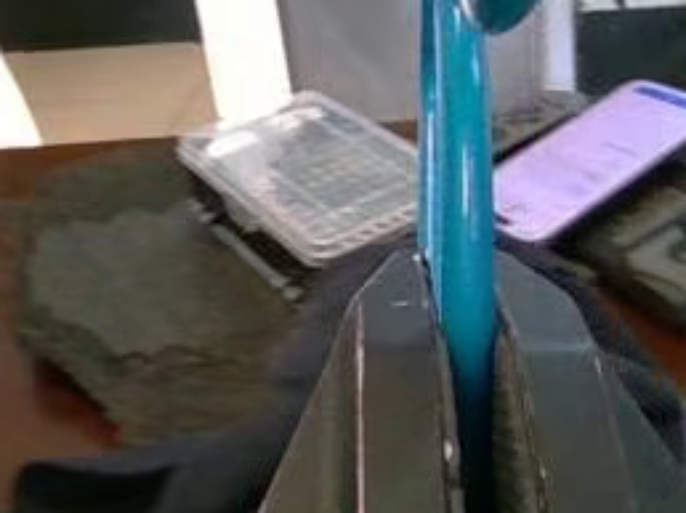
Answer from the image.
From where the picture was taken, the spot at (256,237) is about 55 cm away.
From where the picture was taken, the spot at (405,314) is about 9 cm away.
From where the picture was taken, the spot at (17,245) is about 59 cm away.
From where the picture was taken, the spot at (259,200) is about 53 cm away.
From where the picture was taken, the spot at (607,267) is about 52 cm away.
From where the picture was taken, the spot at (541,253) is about 49 cm away.
